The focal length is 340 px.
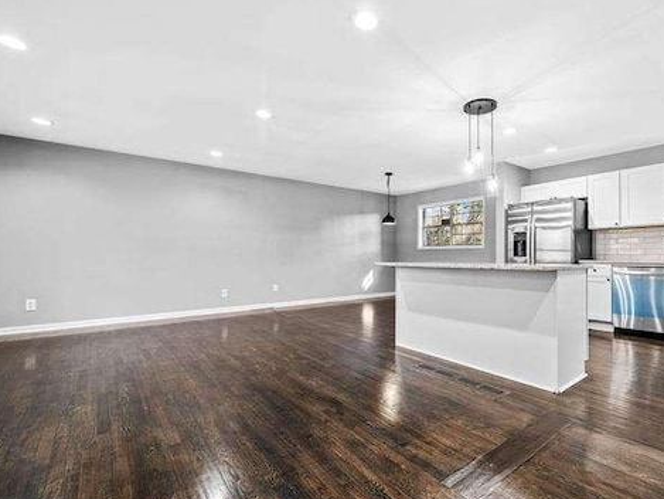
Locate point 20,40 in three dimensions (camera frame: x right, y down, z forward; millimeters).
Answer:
(-2224, -1523, 2821)

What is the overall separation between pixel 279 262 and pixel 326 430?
513 cm

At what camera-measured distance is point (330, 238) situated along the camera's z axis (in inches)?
305

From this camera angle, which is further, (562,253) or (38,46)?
(562,253)

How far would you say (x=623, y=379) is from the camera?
2.54 m

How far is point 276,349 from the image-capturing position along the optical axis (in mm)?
3976

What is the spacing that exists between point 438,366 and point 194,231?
4.83 m

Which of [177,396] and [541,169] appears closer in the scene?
[177,396]

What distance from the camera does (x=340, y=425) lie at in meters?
2.14

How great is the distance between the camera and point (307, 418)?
2275 mm

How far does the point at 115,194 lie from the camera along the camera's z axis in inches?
224

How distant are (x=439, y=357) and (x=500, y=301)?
37.3 inches

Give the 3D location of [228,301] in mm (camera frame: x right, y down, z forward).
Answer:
(-1831, 964, 6557)

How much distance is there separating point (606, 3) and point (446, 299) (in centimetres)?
255

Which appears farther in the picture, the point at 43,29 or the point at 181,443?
the point at 43,29

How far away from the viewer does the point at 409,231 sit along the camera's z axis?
843 centimetres

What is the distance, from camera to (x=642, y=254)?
4.24 m

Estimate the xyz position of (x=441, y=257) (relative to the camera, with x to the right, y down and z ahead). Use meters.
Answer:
(2.63, 0.19, 7.62)

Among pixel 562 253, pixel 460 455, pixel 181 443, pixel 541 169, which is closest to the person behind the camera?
pixel 460 455

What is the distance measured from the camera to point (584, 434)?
181 centimetres

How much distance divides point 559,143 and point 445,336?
10.8 ft

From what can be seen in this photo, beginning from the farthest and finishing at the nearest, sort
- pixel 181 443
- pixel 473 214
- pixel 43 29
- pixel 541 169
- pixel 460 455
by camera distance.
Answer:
1. pixel 473 214
2. pixel 541 169
3. pixel 43 29
4. pixel 181 443
5. pixel 460 455

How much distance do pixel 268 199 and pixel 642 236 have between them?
6.36 metres
